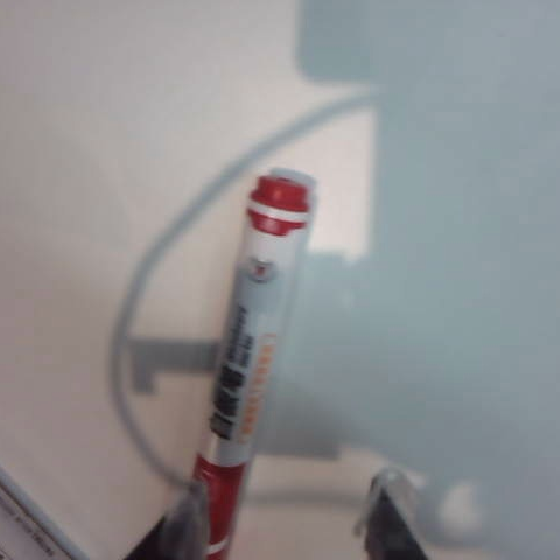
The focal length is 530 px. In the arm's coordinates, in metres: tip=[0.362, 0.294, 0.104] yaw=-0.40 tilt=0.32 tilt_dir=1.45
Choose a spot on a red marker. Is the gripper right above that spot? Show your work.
Red marker: pixel (277, 218)
Where the gripper would land: (330, 358)
Gap right in the image: about -0.013 m
Gap up in the image: about 0.041 m
Image right, in the arm's axes = (cos(yaw), sin(yaw)) = (cos(-0.40), sin(-0.40)) = (0.921, -0.389)
Image up, in the arm's axes = (-sin(yaw), cos(yaw)) = (0.389, 0.921)
Move = gap right * image right + gap up * image up = -0.013 * (0.921, -0.389) + 0.041 * (0.389, 0.921) = (0.004, 0.043) m
Target = tip + move = (0.362, 0.294) + (0.004, 0.043) = (0.366, 0.337) m
Length of the move = sqrt(0.004^2 + 0.043^2) = 0.043 m
Lined up (within 0.02 m)? 0.043 >= 0.02, so no
